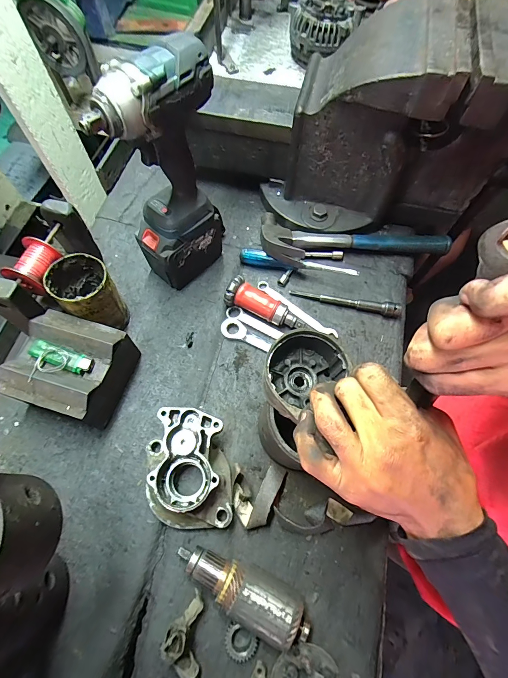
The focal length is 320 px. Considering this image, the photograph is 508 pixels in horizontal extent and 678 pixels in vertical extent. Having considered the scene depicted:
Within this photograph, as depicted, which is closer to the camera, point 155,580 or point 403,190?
point 155,580

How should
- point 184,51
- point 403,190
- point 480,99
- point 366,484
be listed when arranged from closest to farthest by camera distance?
point 366,484 < point 184,51 < point 480,99 < point 403,190

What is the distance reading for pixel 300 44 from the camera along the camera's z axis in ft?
2.376

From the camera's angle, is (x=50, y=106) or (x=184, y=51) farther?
(x=50, y=106)

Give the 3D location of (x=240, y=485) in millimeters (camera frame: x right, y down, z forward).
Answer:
(-18, 195, 427)

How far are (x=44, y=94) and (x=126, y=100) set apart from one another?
17.07 inches

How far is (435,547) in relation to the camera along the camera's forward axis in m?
0.220

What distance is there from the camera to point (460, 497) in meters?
0.214

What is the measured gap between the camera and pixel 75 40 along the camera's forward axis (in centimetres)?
66.5

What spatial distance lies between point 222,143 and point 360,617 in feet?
2.310

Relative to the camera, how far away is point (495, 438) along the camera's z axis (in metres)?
0.288

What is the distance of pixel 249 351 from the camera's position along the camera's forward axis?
0.507 m

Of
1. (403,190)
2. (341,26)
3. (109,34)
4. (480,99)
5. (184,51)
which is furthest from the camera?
(109,34)

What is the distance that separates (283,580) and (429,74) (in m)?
0.610

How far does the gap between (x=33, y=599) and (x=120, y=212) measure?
1.897ft

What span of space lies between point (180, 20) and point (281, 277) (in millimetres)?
1015

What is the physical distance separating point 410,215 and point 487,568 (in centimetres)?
55.3

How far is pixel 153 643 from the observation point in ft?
1.191

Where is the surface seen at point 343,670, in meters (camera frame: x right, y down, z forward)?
(0.101, 0.372, 0.361)

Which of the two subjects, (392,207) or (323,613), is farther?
(392,207)

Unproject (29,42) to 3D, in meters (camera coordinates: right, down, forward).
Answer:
(-0.366, -0.483, 0.523)

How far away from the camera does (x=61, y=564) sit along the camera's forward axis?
37.6 cm

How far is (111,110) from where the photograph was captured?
0.299m
